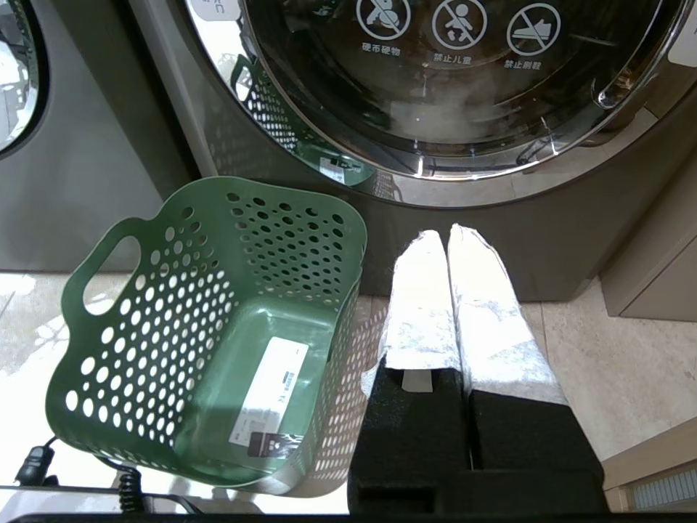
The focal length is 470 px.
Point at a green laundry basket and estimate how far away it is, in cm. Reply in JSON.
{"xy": [232, 307], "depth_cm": 81.2}
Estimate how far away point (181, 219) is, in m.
0.633
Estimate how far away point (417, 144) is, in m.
0.578
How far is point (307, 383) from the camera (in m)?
0.783
